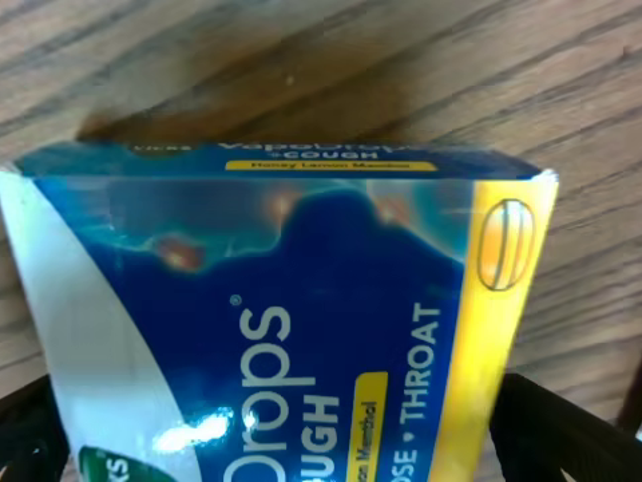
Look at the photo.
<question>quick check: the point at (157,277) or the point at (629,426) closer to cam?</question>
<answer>The nearer one is the point at (157,277).</answer>
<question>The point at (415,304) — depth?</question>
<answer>Looks like 2.7 in.</answer>
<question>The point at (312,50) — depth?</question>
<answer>Maybe 3.2 in.</answer>
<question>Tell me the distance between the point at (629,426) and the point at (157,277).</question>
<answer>About 5.4 in, straight-line.</answer>
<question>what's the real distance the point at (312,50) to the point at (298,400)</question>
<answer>It comes to 2.5 in.</answer>
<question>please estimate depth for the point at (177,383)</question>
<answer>Somewhere near 2.7 in.</answer>
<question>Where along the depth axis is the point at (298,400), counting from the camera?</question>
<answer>2.8 in, roughly.</answer>
